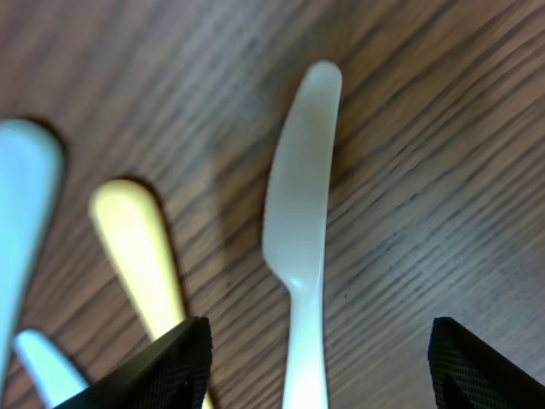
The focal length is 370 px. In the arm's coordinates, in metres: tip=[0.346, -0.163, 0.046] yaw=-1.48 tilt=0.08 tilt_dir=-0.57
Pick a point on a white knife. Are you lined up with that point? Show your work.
White knife: at (295, 211)
Where the gripper would land: (308, 249)
Gap right in the image ~ -0.005 m
Gap up in the image ~ 0.015 m
Image right, in the arm's axes = (cos(yaw), sin(yaw)) = (cos(-1.48), sin(-1.48)) = (0.091, -0.996)
Image up, in the arm's axes = (-sin(yaw), cos(yaw)) = (0.996, 0.091)
Move = gap right * image right + gap up * image up = -0.005 * (0.091, -0.996) + 0.015 * (0.996, 0.091) = (0.014, 0.006) m
Goal = tip + move = (0.346, -0.163) + (0.014, 0.006) = (0.360, -0.157) m
Length of the move = sqrt(0.014**2 + 0.006**2) = 0.015 m
Lined up (within 0.02 m)? 0.015 < 0.02, so yes
